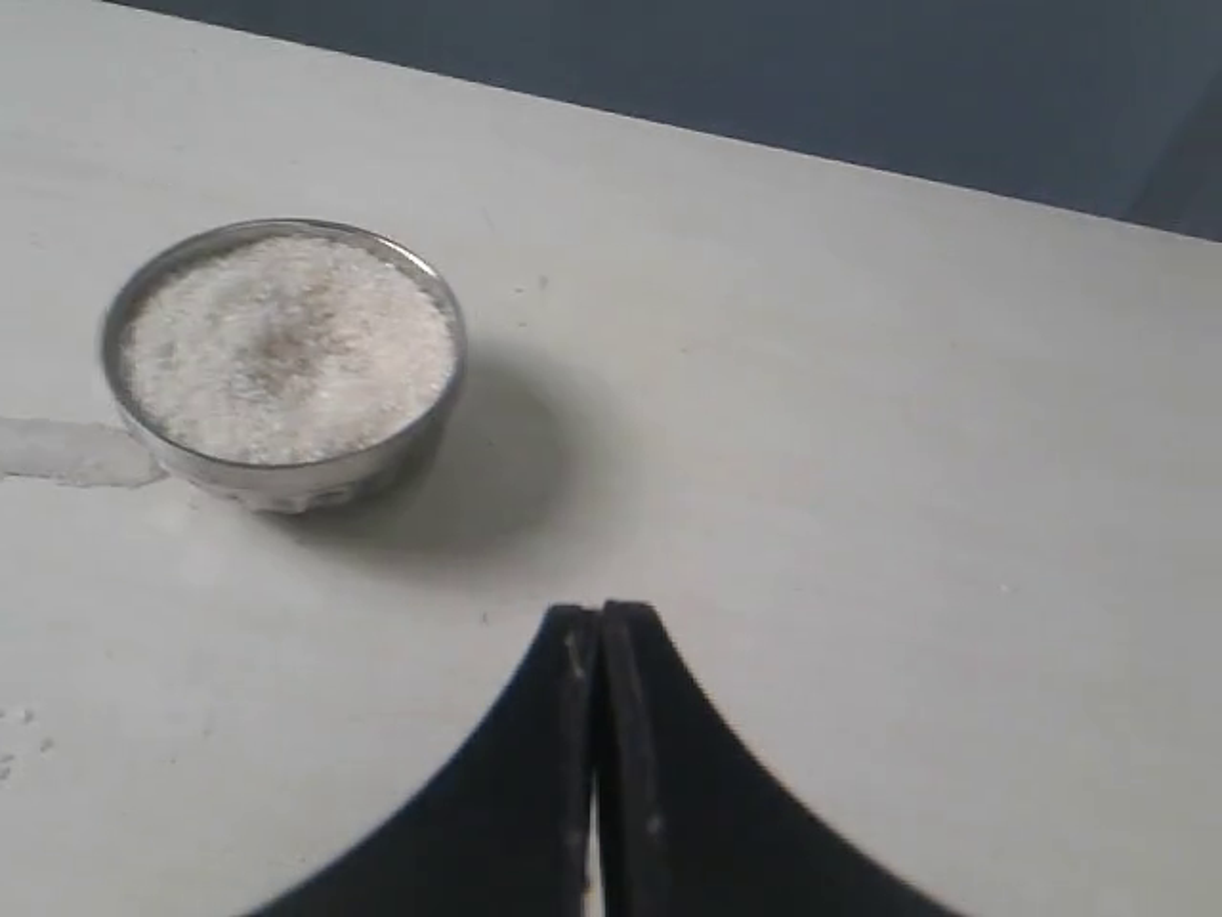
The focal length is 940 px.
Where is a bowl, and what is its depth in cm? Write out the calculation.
Position in the image: (270, 488)
Opposite edges: (104, 365), (464, 365)
Span in the image = 464 - 104 = 360 px
True span ~ 13.2 cm
Depth = focal length * true span / span in the image = 940 * 13.2 / 360 = 34.5 cm
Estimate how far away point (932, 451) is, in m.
0.476
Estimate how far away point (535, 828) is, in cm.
7.0
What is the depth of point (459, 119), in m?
0.598
